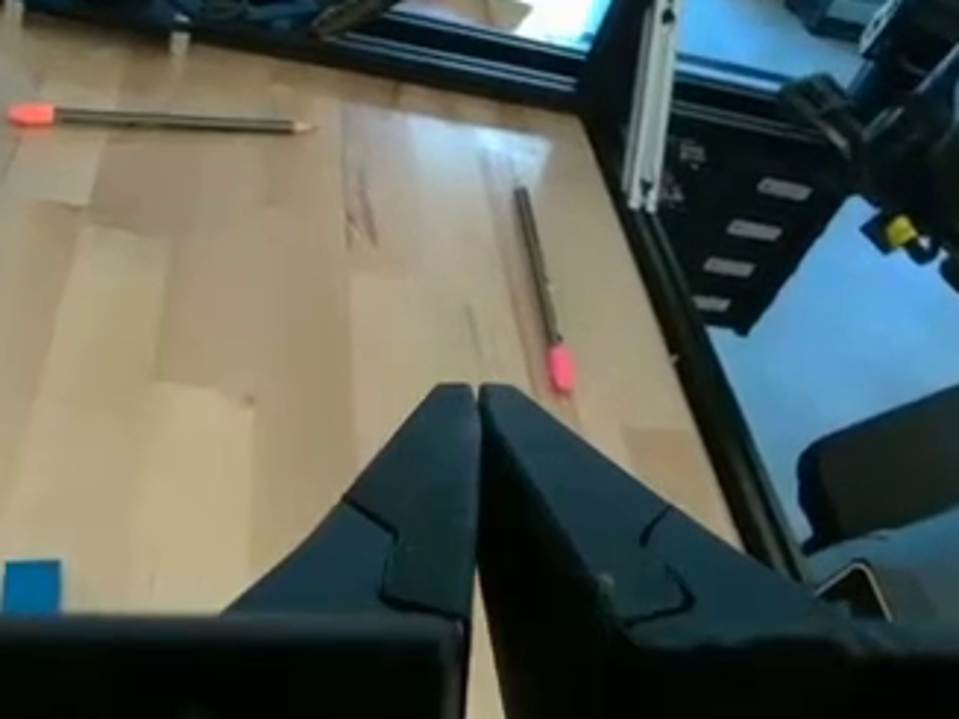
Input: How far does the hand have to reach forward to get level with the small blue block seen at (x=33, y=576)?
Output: The small blue block seen at (x=33, y=576) is 7.6 inches ahead.
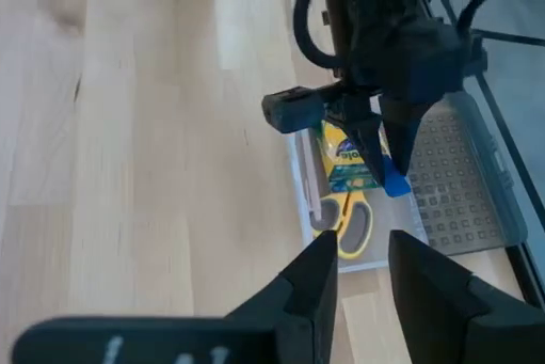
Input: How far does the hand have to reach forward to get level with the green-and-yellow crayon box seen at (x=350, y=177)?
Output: The green-and-yellow crayon box seen at (x=350, y=177) is 10.9 inches ahead.
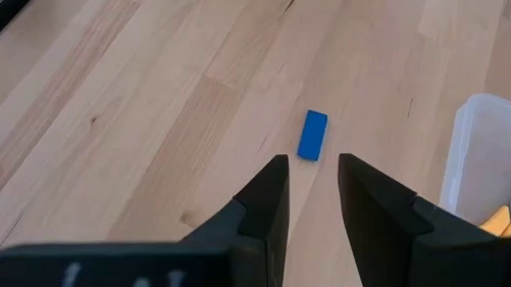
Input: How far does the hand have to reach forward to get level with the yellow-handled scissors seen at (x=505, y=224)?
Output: The yellow-handled scissors seen at (x=505, y=224) is 6.4 inches ahead.
